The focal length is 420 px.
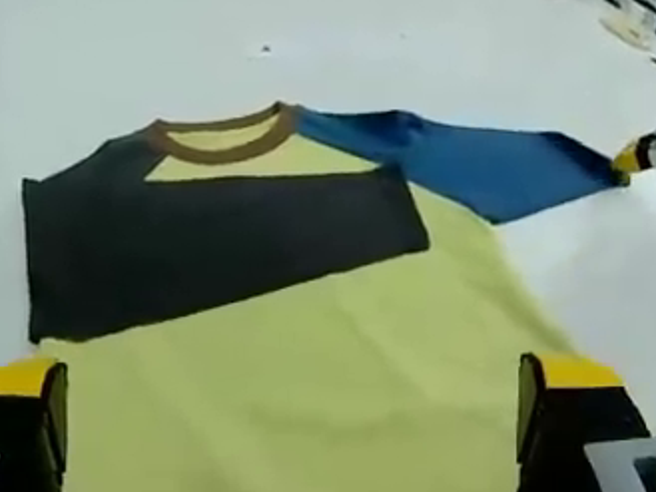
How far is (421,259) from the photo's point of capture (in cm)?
31.5

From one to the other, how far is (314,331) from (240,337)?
0.151 feet

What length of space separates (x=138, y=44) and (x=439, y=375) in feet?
1.630

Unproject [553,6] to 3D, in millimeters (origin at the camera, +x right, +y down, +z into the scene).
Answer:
(706, -666, 986)

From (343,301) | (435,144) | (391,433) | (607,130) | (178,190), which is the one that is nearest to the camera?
(391,433)

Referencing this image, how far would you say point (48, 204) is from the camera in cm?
27.5

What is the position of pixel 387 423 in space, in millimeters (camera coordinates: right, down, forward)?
(37, 106, 236)

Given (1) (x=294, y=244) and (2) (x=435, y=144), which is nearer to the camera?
(1) (x=294, y=244)

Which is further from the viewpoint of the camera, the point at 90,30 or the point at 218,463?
the point at 90,30

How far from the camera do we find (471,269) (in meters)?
0.318

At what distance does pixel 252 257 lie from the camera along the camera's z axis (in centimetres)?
28.8

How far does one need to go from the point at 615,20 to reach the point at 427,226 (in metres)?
1.452

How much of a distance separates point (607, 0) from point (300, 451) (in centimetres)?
220.7

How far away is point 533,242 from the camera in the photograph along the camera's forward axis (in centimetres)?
35.0

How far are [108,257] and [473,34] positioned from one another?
67.9 centimetres

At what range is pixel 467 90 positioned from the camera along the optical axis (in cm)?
50.3

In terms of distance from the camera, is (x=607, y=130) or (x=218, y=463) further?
(x=607, y=130)

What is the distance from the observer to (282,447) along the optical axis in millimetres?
217

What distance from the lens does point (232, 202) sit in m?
0.315

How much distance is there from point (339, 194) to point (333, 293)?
0.301 ft

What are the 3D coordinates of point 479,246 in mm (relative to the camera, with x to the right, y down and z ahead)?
(125, 3, 334)

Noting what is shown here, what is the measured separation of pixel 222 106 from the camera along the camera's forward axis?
39.4 centimetres

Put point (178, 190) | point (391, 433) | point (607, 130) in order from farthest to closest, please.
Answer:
point (607, 130) → point (178, 190) → point (391, 433)
